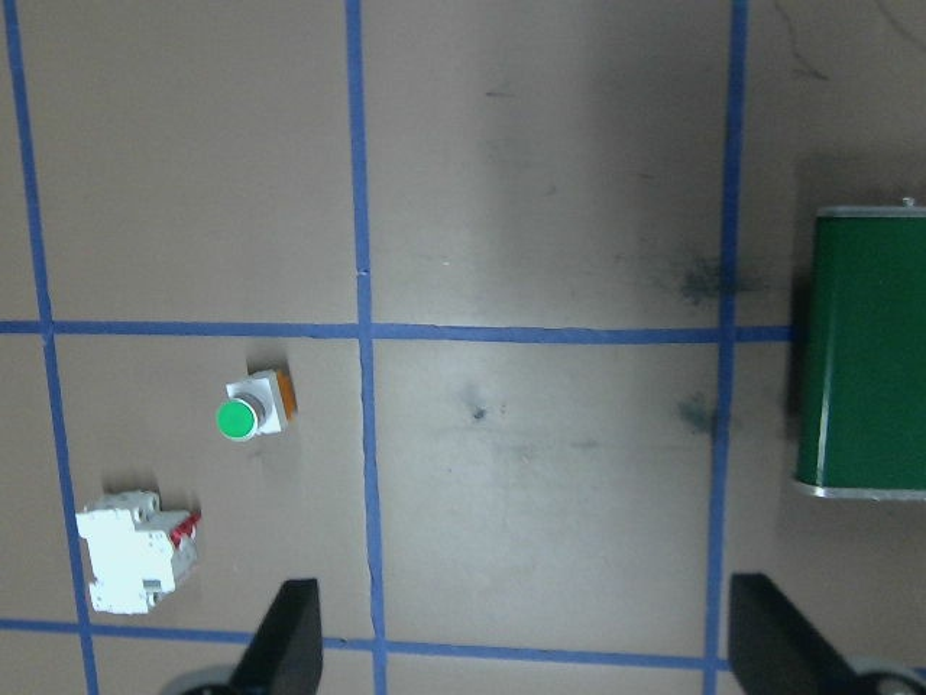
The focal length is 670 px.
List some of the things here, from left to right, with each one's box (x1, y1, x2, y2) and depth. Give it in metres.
white circuit breaker: [77, 491, 200, 614], 0.471 m
green push button: [216, 400, 258, 440], 0.425 m
green metal canister: [796, 200, 926, 500], 0.375 m

